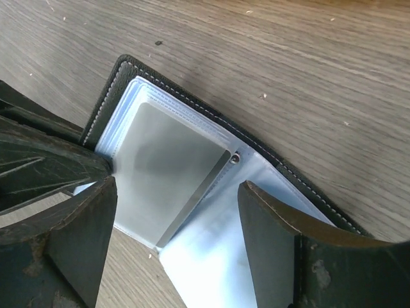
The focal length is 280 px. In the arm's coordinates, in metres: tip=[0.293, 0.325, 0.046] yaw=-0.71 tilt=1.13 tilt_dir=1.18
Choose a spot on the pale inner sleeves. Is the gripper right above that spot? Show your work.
Pale inner sleeves: pixel (210, 256)
Going straight down, the gripper lands at: (182, 186)
Gap right in the picture: about 0.004 m
Gap up in the picture: about -0.041 m
Picture right, in the arm's axes = (cos(yaw), sin(yaw)) = (cos(-0.71), sin(-0.71)) = (0.758, -0.652)
Picture up, in the arm's axes = (-sin(yaw), cos(yaw)) = (0.652, 0.758)
Move = gap right * picture right + gap up * picture up = 0.004 * (0.758, -0.652) + (-0.041) * (0.652, 0.758) = (-0.024, -0.034) m
Goal = tip + move = (0.293, 0.325) + (-0.024, -0.034) = (0.269, 0.291) m
Distance to move = sqrt((-0.024)^2 + (-0.034)^2) = 0.042 m
Lined up (within 0.02 m)? 0.042 >= 0.02, so no
